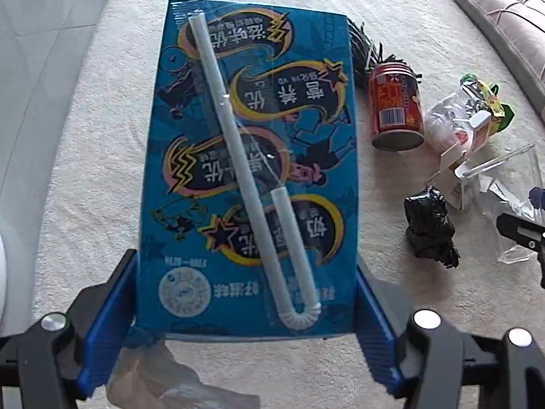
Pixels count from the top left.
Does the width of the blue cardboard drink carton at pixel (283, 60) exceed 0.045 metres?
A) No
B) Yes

B

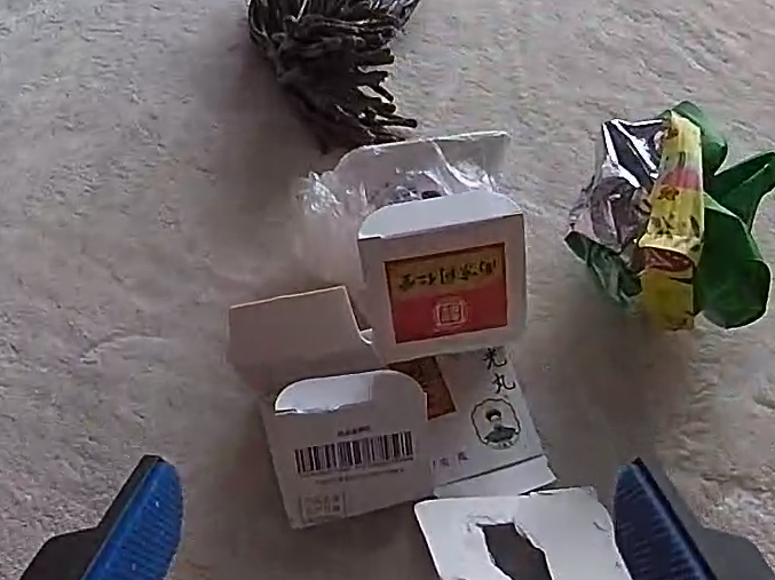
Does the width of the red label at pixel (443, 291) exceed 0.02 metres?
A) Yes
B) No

A

